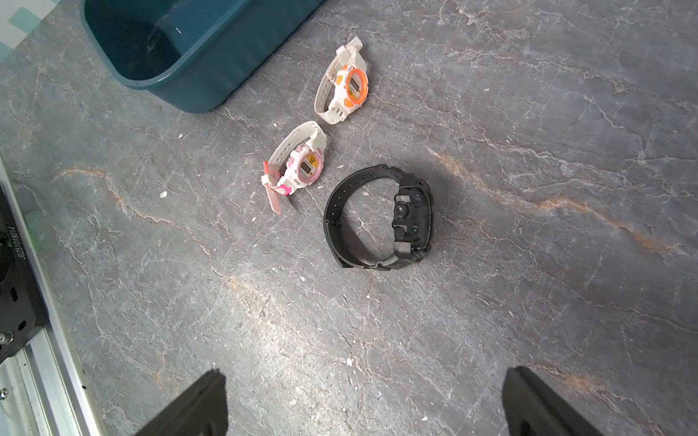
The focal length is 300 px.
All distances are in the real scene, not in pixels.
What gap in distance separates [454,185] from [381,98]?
0.098 meters

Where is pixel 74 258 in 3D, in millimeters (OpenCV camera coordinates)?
(-286, 40, 325)

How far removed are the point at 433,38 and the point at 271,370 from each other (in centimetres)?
29.8

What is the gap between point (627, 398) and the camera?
0.178 metres

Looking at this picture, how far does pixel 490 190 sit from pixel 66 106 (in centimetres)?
48.8

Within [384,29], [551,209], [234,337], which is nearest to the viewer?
[551,209]

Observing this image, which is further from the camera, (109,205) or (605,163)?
(109,205)

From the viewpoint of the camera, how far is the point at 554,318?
19.7cm

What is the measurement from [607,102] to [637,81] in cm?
2.5

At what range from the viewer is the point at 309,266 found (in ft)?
0.829

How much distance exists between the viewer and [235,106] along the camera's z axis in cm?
30.8

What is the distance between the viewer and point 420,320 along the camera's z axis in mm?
220

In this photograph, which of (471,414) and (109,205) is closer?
(471,414)

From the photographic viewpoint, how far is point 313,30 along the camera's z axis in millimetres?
302

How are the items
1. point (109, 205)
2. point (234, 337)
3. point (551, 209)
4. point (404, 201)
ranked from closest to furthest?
point (404, 201) → point (551, 209) → point (234, 337) → point (109, 205)

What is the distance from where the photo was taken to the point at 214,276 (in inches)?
10.85

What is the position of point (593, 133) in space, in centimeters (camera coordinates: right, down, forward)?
(18.3, -5.8, 21.4)

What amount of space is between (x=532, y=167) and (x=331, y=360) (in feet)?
0.681

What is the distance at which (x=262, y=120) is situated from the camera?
0.972 feet

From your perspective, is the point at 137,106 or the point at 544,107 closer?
the point at 544,107

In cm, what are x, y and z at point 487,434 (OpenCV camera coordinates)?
(9.4, 13.7, 19.4)

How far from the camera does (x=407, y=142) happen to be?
0.252m

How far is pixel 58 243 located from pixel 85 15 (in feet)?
0.708
